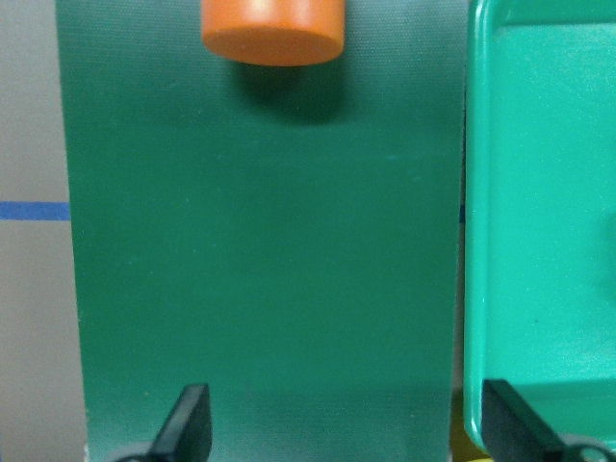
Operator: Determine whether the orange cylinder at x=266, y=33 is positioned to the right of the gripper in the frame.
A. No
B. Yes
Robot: A
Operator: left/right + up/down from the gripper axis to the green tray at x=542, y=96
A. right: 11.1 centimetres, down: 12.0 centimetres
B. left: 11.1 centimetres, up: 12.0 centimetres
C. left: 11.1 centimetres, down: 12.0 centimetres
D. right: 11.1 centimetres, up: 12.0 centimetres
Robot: D
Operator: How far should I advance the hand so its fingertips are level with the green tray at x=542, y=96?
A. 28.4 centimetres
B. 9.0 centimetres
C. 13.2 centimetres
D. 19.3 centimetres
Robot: B
